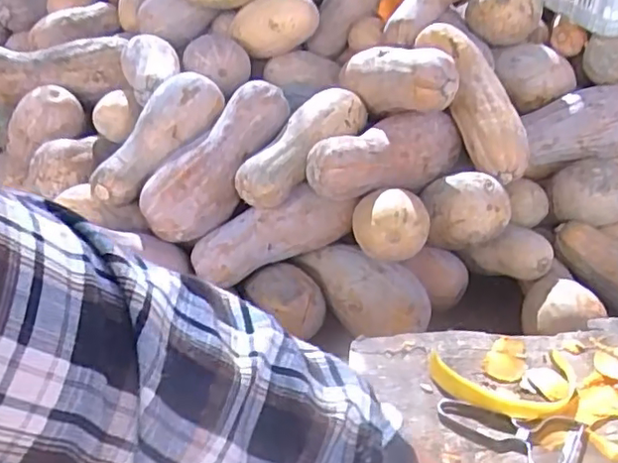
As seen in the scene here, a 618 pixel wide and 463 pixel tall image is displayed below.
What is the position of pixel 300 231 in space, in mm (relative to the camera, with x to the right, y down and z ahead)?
(-17, 0, 1289)

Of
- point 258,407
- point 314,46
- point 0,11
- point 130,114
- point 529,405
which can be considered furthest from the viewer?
point 0,11

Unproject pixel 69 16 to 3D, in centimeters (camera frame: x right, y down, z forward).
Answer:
(-67.7, -61.4, 181.2)

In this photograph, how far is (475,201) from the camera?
1.224m

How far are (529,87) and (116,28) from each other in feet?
3.887

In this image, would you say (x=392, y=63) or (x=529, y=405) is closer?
(x=529, y=405)

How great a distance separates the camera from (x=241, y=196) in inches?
49.22

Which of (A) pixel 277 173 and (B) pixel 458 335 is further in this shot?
(A) pixel 277 173

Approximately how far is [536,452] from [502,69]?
121.2cm

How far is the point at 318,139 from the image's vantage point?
1266 mm

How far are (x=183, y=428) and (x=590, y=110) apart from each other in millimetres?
1478

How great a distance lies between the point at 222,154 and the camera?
1276 mm

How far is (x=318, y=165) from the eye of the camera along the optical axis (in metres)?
1.200

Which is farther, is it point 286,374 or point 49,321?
point 286,374

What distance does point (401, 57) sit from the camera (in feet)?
4.223

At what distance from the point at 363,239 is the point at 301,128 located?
26.7 centimetres

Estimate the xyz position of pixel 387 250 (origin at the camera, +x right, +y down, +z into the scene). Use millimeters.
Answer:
(149, 36, 1149)

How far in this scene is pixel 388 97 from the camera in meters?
1.312

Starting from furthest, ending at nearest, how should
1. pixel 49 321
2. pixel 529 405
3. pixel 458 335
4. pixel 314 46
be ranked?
1. pixel 314 46
2. pixel 458 335
3. pixel 529 405
4. pixel 49 321

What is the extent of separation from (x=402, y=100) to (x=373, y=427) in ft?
3.645

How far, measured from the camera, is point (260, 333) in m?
0.247

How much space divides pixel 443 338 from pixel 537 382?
0.424 feet

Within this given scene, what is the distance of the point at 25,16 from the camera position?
1854 mm
